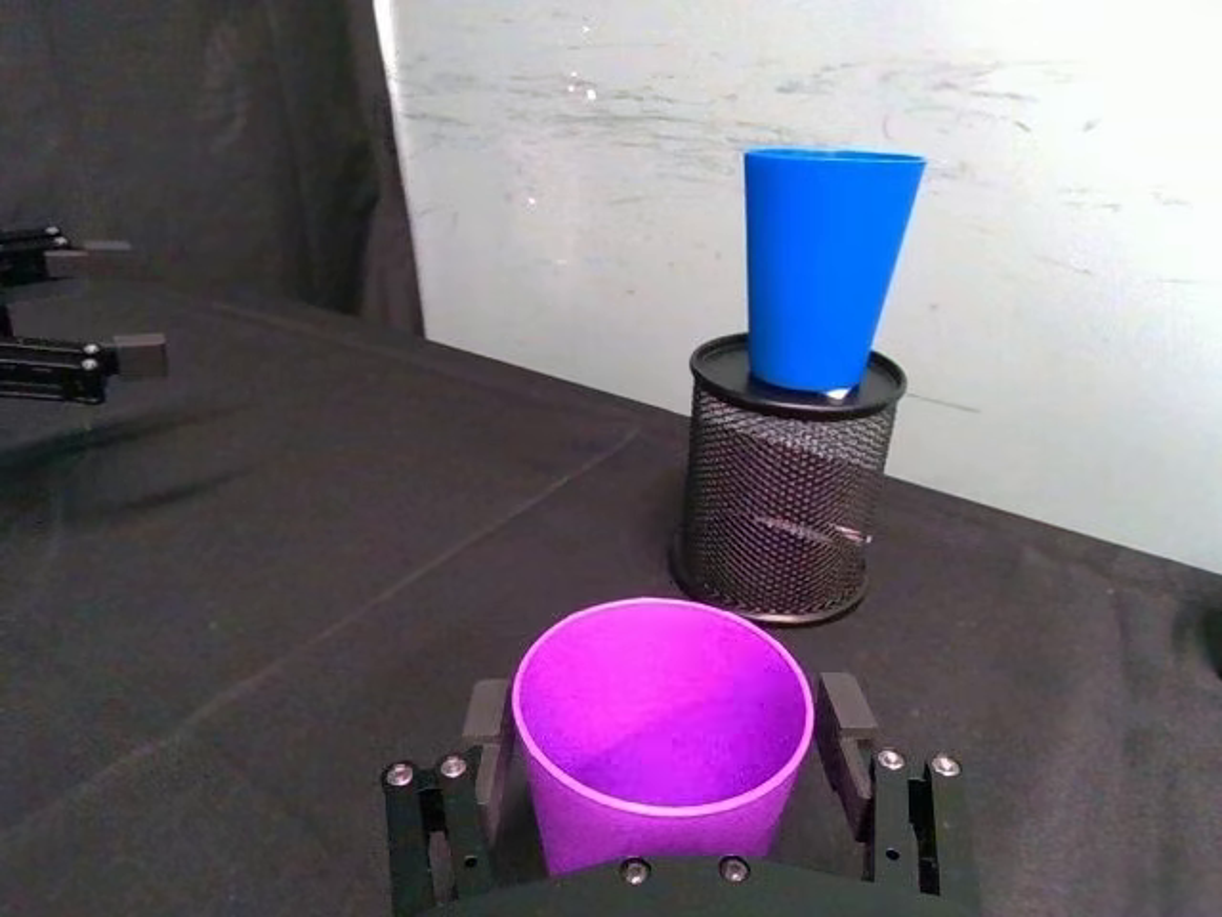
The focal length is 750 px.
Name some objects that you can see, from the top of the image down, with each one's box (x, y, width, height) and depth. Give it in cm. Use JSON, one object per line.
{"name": "blue cup", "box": [745, 149, 181, 245], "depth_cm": 25.1}
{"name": "black mesh pen holder", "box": [670, 334, 235, 291], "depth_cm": 28.3}

